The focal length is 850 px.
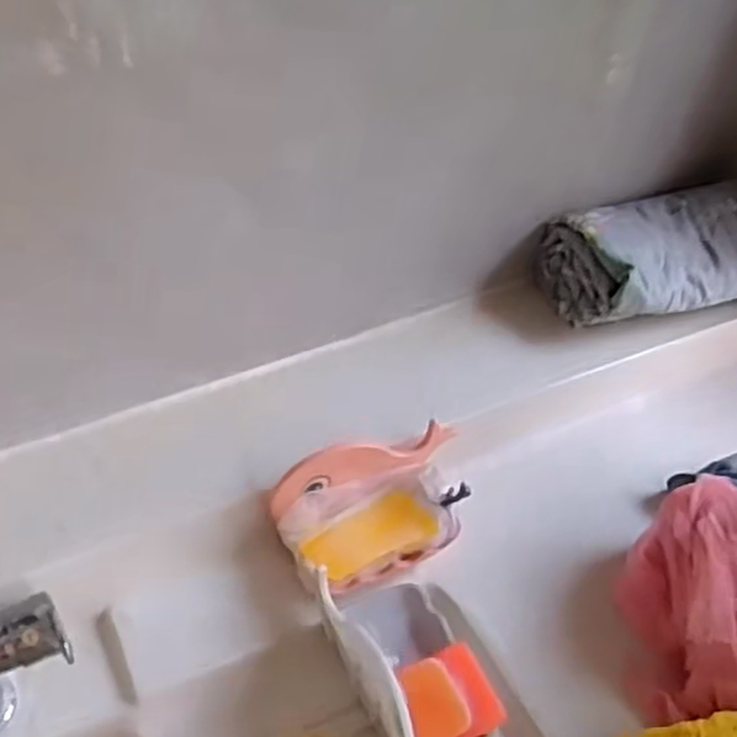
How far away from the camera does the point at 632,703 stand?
1.933 ft

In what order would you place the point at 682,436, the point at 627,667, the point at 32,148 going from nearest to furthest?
the point at 32,148 → the point at 627,667 → the point at 682,436

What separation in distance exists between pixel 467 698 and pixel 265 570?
0.168 m

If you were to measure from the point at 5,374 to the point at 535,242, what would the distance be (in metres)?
0.478

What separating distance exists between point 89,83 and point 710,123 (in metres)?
0.540

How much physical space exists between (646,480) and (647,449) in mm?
31

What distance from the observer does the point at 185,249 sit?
1.980 ft

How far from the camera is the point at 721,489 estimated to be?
0.605 metres

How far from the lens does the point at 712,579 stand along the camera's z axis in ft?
1.849

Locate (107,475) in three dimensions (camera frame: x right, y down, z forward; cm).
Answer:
(-19.5, 8.0, 61.7)

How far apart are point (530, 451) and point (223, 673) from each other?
327 millimetres

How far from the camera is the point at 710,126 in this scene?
80.2 centimetres

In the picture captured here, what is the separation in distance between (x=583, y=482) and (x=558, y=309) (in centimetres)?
16.9

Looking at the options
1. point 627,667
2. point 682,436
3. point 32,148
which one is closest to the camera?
point 32,148

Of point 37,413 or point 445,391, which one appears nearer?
point 37,413

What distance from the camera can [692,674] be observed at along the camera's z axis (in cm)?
56.5

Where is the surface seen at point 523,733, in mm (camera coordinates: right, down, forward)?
(104, 247, 564)

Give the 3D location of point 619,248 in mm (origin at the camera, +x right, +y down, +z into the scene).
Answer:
(212, -100, 763)

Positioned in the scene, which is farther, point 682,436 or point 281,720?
point 682,436

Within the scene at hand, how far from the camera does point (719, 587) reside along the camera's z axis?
22.06 inches

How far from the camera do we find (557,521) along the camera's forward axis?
705mm

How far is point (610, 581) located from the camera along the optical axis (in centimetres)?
64.0

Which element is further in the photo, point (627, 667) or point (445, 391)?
point (445, 391)
